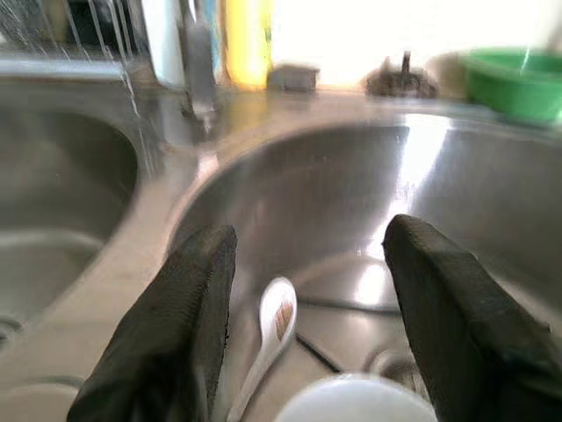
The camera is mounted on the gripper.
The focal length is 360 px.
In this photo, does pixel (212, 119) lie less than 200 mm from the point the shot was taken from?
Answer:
No.
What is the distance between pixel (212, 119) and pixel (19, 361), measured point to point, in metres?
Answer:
0.231 m.
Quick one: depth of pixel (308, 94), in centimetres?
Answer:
38.1 cm.
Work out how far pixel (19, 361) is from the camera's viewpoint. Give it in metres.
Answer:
0.126 m.
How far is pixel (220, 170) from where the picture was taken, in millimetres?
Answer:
258 mm.
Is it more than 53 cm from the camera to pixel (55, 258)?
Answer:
No.
